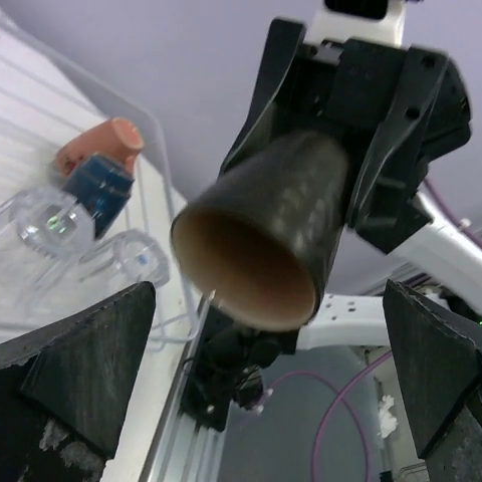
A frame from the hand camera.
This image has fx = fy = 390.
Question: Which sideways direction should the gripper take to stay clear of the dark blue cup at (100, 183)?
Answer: right

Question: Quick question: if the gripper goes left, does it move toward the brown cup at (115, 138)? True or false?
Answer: true

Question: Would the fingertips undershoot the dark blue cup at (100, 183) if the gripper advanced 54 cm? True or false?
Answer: false

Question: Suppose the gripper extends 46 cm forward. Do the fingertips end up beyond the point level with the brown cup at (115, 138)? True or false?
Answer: true

